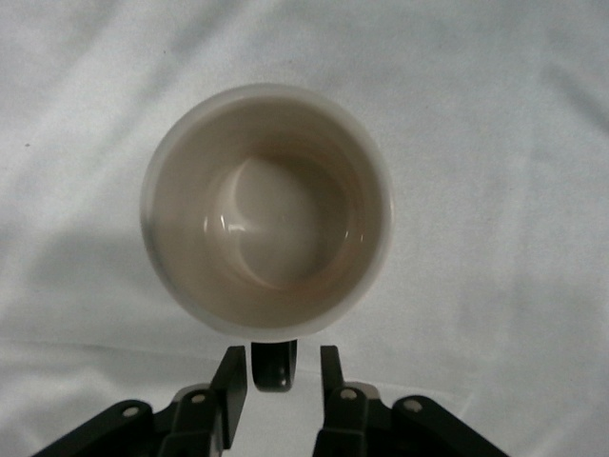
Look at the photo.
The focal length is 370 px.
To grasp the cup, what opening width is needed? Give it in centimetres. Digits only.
10.7
